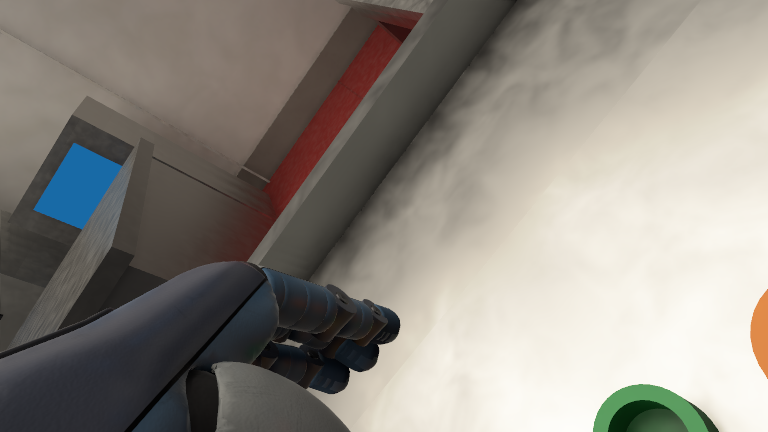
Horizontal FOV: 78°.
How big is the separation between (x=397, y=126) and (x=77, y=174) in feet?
8.24

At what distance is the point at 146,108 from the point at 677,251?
336.0cm

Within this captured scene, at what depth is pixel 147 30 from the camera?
289.4 centimetres

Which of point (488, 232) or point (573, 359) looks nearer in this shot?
point (573, 359)

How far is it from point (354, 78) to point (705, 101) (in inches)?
120.23

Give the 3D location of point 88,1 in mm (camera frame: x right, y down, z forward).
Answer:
(-1707, -1239, 2732)

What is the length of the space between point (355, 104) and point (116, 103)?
1.52 meters

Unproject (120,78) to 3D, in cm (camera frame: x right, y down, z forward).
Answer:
(-164.6, -85.9, 295.5)

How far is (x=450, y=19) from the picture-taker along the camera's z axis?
1.987 ft

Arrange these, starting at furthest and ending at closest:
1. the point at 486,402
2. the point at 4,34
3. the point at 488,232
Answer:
the point at 4,34
the point at 488,232
the point at 486,402

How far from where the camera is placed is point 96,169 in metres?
2.55

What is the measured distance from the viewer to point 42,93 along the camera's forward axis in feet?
9.34

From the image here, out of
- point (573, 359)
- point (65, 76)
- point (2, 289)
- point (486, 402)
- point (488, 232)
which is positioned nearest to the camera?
point (573, 359)

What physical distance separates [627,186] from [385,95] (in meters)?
0.36

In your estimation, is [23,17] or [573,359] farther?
[23,17]

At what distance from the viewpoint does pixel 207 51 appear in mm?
3060

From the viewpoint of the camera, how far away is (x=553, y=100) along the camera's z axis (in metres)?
0.49

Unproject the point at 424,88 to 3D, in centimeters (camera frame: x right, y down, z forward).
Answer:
(5.4, -17.1, 63.4)

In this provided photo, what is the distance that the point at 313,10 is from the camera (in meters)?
3.18

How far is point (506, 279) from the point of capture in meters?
0.37

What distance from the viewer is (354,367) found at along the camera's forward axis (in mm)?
180

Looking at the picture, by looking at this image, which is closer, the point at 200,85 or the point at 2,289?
the point at 2,289

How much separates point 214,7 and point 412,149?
9.308 feet
